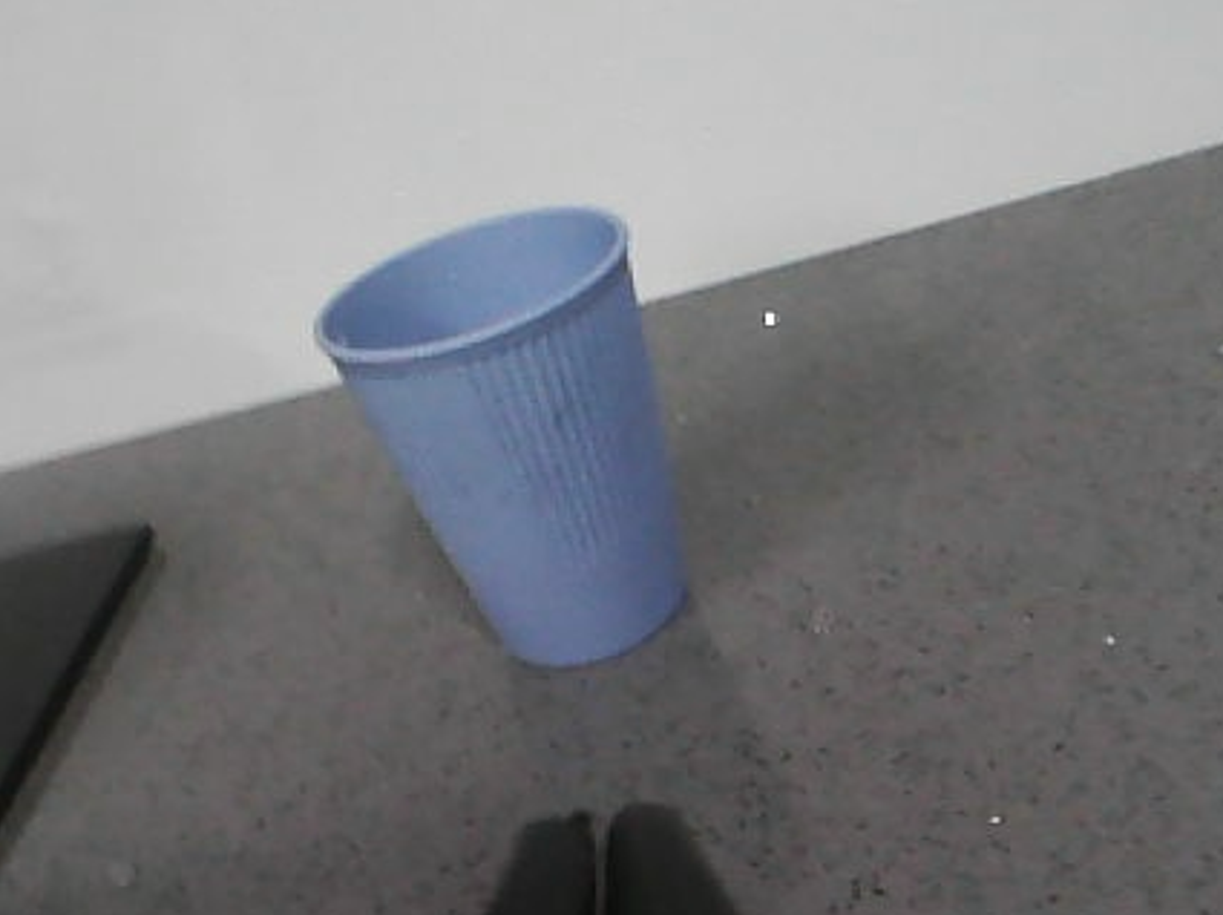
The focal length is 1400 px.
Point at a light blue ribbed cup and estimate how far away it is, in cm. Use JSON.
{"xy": [490, 349], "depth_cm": 31.3}
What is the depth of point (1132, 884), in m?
0.27
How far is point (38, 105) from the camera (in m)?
0.55
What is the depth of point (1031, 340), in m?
0.46
